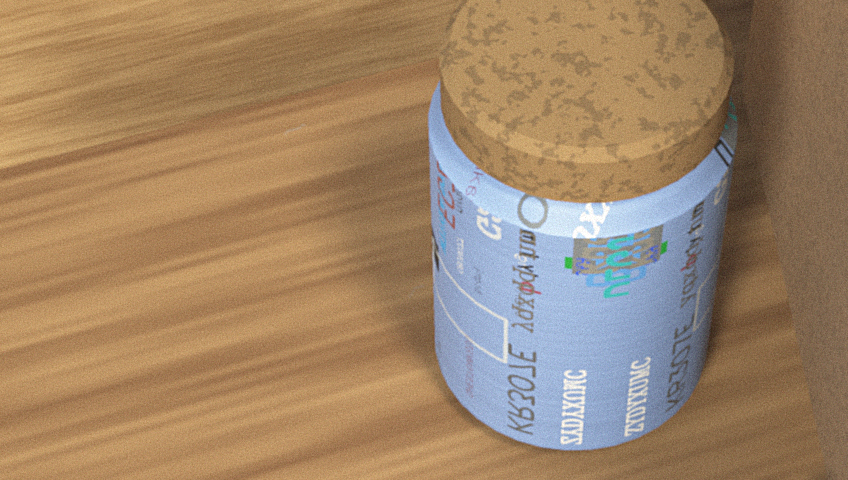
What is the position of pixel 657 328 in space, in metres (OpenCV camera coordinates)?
(0.047, 0.018, 0.397)

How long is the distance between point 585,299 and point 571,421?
41mm

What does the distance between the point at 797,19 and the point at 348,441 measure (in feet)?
0.44

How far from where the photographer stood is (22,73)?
3.098 ft

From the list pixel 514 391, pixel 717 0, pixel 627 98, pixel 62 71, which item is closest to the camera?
pixel 627 98

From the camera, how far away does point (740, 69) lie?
504mm

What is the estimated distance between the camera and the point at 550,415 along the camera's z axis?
1.359 feet

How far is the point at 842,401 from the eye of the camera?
0.41 metres

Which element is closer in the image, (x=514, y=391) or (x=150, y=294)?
(x=514, y=391)

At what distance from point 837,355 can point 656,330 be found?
0.04 m

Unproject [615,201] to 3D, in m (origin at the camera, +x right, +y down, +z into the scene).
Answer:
(0.036, -0.007, 0.369)

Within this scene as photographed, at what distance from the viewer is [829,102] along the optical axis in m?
0.40

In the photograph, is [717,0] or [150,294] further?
[717,0]

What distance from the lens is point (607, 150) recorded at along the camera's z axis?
0.36 m

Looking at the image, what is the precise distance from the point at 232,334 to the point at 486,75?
4.45 inches

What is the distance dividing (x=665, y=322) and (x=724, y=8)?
14.6 cm

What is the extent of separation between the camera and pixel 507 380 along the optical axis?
41.1 centimetres

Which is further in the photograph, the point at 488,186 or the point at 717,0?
the point at 717,0

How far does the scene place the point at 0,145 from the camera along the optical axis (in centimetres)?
97.4

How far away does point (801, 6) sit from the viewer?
424mm

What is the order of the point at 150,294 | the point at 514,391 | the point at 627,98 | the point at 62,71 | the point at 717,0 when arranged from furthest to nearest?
the point at 62,71 → the point at 717,0 → the point at 150,294 → the point at 514,391 → the point at 627,98

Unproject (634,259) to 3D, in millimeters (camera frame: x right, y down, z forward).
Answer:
(40, 4, 376)

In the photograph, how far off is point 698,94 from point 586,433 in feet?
0.29
